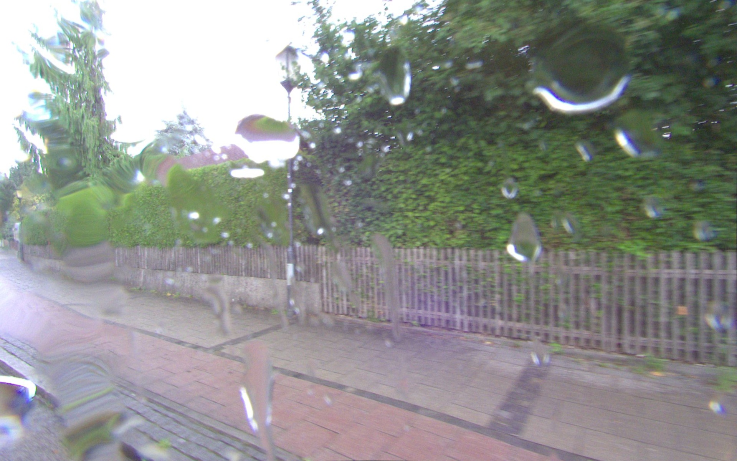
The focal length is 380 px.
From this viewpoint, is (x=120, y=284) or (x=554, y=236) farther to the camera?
(x=120, y=284)

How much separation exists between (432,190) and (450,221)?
1.45ft

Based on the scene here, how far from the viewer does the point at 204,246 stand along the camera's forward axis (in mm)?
7835

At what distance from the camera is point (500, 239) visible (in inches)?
178

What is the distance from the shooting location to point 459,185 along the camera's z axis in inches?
186

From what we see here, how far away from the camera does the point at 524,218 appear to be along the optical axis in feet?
14.2

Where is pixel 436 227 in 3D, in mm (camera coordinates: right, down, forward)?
(905, -134, 5061)

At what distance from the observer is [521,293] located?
4.34m

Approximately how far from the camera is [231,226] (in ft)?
23.3

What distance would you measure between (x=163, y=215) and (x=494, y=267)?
7.60 meters

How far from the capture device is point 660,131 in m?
3.69

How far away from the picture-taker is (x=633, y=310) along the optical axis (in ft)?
12.1

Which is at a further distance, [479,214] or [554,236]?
[479,214]

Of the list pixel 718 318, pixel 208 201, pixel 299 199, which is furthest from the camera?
pixel 208 201

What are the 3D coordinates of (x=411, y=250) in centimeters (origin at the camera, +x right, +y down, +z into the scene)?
(57, 17, 498)

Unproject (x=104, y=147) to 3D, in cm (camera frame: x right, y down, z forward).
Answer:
(-1196, -391, 1705)

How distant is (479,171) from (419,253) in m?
1.25

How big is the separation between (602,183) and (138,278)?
10.1 metres

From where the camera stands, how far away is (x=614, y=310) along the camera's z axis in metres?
4.08

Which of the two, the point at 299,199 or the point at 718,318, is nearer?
the point at 718,318

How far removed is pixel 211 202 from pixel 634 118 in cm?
690

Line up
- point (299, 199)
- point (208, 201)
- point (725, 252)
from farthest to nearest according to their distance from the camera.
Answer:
point (208, 201), point (299, 199), point (725, 252)

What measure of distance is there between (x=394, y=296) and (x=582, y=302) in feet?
7.37
